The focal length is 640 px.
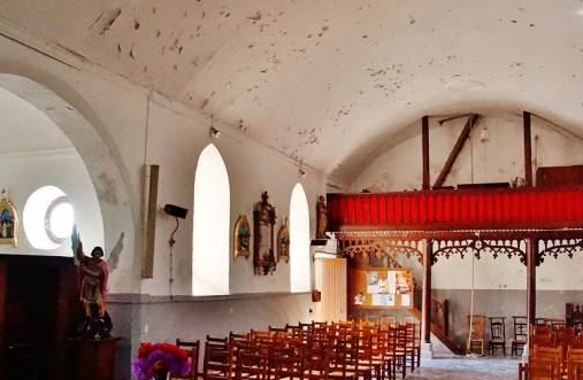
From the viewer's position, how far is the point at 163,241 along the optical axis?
31.8 ft

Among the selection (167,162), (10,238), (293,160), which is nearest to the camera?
(167,162)

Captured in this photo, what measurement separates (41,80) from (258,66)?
402 cm

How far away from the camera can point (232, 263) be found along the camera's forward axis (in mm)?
11857

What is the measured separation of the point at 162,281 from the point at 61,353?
1.79 metres

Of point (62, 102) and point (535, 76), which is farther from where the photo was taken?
point (535, 76)

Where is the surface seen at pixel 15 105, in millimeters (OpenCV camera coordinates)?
(-5264, -1619, 12277)

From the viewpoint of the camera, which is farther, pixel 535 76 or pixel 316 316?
pixel 316 316

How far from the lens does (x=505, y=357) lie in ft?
54.6

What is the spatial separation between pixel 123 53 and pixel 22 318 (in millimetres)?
4739

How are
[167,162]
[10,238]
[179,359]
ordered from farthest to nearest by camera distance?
[10,238] → [167,162] → [179,359]

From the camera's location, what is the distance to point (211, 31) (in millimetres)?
9224

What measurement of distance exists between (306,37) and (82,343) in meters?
5.89

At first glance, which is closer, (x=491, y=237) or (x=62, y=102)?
(x=62, y=102)

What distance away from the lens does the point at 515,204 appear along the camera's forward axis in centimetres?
1494

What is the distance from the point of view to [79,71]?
27.1ft

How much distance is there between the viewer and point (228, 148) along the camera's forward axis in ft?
39.2

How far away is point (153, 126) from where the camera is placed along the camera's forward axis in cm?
971

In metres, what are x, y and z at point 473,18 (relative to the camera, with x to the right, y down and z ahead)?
(3.04, -2.86, 10.67)

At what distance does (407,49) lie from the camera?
12.3m

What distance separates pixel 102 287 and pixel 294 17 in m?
4.91

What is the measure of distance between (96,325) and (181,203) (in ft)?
8.24

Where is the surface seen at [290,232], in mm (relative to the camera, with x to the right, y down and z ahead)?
(-27, 1026, 15275)
